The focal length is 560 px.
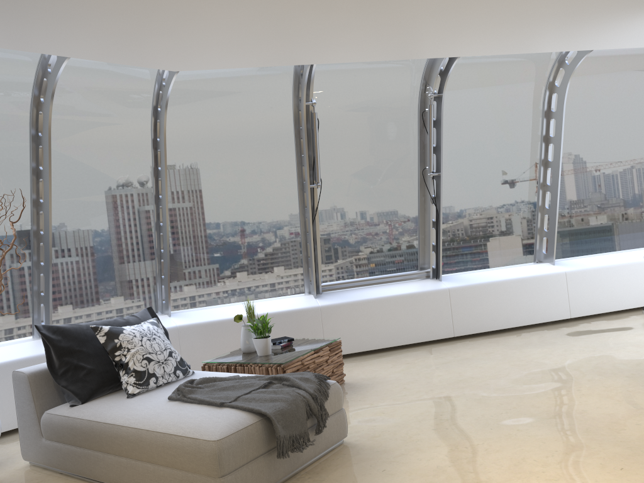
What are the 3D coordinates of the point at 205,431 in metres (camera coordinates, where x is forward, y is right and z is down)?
(2.93, -0.61, 1.00)

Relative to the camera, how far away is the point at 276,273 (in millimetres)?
6533

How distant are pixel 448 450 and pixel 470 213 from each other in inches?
158

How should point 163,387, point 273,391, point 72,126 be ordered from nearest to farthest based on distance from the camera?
point 273,391
point 163,387
point 72,126

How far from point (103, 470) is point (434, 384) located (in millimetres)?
2720

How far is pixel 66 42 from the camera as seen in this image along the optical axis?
3.81 meters

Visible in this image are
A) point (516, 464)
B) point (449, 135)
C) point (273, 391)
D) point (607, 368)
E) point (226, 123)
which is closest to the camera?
point (516, 464)

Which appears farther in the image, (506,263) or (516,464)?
(506,263)

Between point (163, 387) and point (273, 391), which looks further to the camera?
point (163, 387)

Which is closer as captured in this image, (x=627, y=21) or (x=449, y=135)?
(x=627, y=21)

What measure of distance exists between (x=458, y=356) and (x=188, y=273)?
3075 mm

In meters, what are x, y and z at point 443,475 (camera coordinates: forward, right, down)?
(3.06, 0.67, 1.28)

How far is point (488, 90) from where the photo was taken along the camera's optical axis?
6.49 metres

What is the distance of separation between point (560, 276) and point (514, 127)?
1890 mm

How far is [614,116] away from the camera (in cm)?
700

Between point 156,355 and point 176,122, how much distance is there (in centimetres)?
279

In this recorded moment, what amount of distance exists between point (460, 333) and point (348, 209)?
1.95 m

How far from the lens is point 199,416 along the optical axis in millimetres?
3150

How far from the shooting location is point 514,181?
22.7ft

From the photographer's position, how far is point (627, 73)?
6.81 m

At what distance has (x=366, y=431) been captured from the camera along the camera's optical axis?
3883 millimetres

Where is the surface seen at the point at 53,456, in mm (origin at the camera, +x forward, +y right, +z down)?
(3717, -1788, 1435)

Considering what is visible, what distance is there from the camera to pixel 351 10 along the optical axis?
12.6 ft
